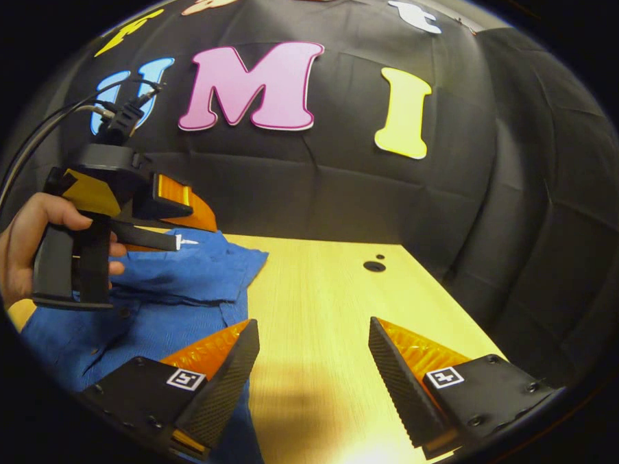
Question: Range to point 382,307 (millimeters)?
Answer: The camera is 346mm from point 382,307.

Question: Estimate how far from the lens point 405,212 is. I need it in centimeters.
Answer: Roughly 60.2cm.

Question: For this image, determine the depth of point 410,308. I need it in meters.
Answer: It's about 0.341m away.

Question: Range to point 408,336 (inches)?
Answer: Estimated at 4.1in.

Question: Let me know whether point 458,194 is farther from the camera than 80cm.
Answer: No.

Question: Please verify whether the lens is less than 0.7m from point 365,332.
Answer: Yes.

